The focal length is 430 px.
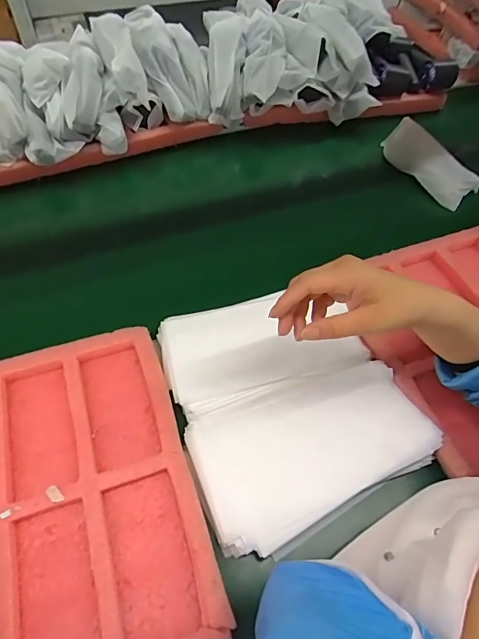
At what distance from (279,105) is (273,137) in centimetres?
6.1

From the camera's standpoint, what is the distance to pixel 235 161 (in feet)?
2.789

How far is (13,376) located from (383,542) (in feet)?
1.348

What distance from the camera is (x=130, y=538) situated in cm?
40.7

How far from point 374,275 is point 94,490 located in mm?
328

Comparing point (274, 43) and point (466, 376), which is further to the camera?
point (274, 43)

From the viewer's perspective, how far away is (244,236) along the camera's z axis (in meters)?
0.705

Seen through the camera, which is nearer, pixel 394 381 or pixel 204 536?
pixel 204 536

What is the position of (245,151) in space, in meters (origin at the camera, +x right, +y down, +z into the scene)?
(0.012, -0.329, 0.846)

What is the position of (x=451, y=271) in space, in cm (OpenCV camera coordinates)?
(30.9, -7.0, 62.7)

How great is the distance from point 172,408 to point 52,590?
19.1 cm

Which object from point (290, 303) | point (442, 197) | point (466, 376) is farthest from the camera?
point (442, 197)

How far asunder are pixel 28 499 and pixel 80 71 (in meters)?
0.638

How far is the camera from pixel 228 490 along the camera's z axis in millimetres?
432

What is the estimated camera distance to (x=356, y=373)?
0.493 metres

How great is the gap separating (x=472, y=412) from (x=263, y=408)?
0.240 m

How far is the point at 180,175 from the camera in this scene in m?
0.798

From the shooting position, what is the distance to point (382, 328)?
1.199ft

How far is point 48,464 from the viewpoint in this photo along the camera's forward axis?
0.445 metres

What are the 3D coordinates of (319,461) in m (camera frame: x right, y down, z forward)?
(0.083, 0.148, 0.449)

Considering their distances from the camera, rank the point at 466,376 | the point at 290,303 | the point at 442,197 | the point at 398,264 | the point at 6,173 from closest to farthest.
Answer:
the point at 290,303 → the point at 466,376 → the point at 398,264 → the point at 6,173 → the point at 442,197

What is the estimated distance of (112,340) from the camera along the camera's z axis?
510 mm

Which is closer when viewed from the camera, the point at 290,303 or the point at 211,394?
the point at 290,303
